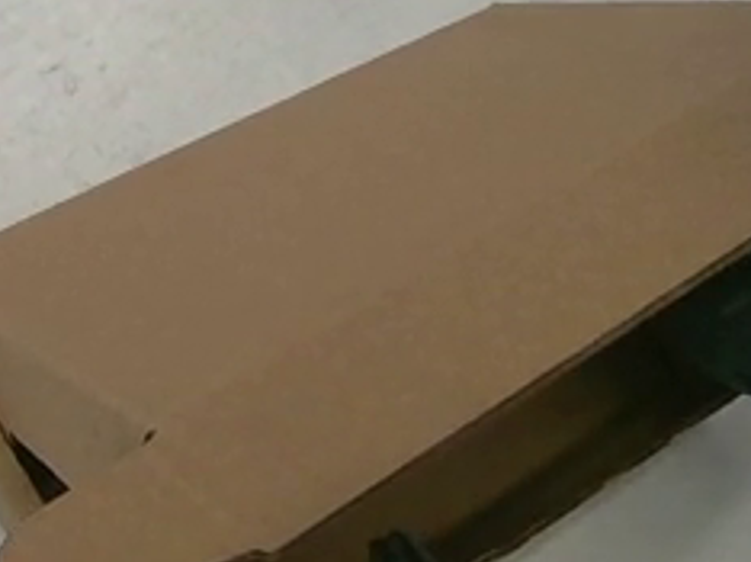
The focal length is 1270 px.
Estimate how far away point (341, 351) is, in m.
0.14
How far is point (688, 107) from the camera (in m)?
0.16
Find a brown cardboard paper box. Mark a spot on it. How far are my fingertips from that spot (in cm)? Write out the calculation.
Where the fingertips would meet: at (223, 555), depth ≈ 14.9 cm
Brown cardboard paper box: at (354, 316), depth ≈ 14.1 cm
Ahead = object depth - fingertip depth = 14.1 - 14.9 = -0.8 cm
Right of the fingertips ≈ 1.5 cm
Down from the fingertips ≈ -2.8 cm
Straight-line distance = √(ahead² + right² + down²) = √((-0.8)² + 1.5² + (-2.8)²) = 3.3 cm
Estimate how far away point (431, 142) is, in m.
0.19
